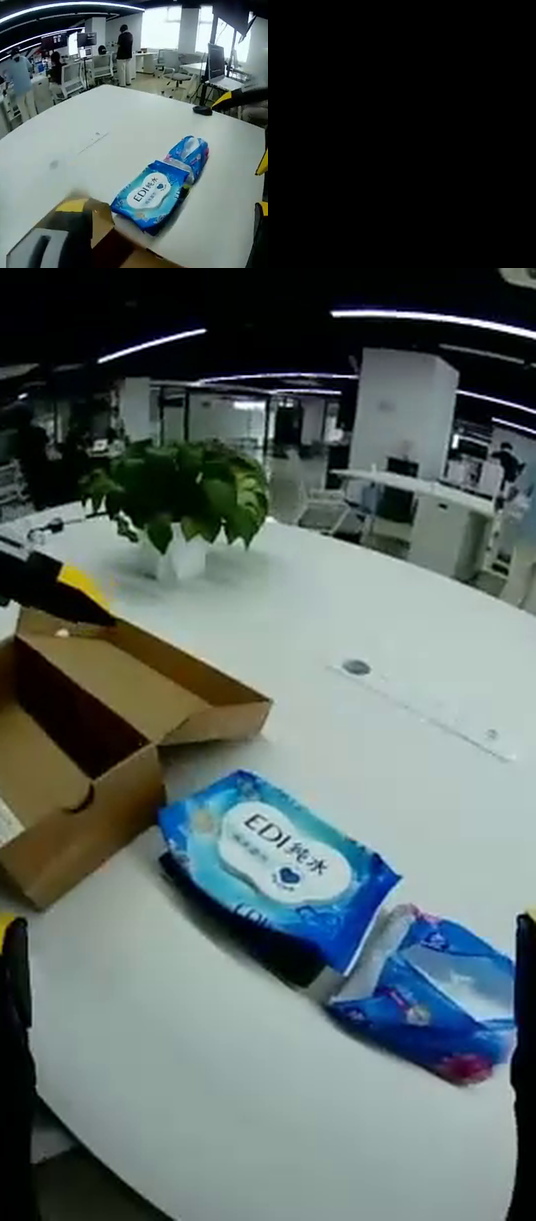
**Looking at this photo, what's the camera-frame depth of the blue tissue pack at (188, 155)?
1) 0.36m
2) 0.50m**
1)

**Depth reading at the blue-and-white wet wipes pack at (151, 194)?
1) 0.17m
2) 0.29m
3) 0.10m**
2)

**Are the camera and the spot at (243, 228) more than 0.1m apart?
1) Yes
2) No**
1)

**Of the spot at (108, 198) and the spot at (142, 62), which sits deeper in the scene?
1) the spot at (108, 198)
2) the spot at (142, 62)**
2)

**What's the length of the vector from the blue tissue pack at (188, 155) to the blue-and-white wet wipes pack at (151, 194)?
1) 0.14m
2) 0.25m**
1)

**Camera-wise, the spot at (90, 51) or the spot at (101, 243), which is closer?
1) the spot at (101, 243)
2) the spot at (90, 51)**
1)

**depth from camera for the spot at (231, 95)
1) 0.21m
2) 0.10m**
1)

